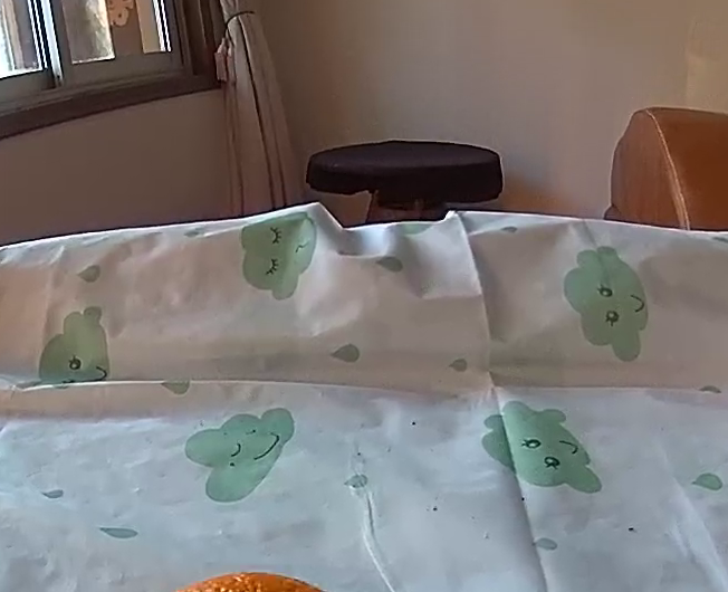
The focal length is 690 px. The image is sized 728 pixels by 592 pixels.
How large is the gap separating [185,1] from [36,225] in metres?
1.03

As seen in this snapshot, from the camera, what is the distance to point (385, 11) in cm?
234.5

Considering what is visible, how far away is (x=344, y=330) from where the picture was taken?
0.34m

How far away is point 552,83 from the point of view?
225.4cm

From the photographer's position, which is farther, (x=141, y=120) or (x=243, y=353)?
(x=141, y=120)

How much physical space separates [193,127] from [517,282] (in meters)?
2.02

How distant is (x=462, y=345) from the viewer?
13.22 inches

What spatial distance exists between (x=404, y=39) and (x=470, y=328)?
2237mm

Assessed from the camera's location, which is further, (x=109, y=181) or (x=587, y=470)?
(x=109, y=181)

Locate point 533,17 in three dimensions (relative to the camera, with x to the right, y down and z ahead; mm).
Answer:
(599, -989, 2197)

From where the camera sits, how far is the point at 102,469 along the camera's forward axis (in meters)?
0.27

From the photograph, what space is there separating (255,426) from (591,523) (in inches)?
5.88

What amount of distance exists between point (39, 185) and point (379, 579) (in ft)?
5.40

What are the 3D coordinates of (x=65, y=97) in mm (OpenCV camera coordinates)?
(-751, -571, 1663)

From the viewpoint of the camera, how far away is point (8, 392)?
326 millimetres

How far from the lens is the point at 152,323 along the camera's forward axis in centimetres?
35.6

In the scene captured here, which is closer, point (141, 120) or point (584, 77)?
point (141, 120)

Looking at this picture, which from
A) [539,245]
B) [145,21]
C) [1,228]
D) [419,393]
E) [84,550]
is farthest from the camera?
[145,21]

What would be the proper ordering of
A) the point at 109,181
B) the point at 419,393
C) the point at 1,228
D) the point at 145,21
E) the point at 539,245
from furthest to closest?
the point at 145,21 > the point at 109,181 > the point at 1,228 > the point at 539,245 > the point at 419,393

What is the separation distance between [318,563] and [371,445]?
0.243 ft

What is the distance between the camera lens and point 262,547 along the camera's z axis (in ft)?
0.72

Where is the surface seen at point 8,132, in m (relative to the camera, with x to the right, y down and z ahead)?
(-0.821, -0.446, 1.480)

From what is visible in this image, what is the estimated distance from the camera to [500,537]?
0.715 ft
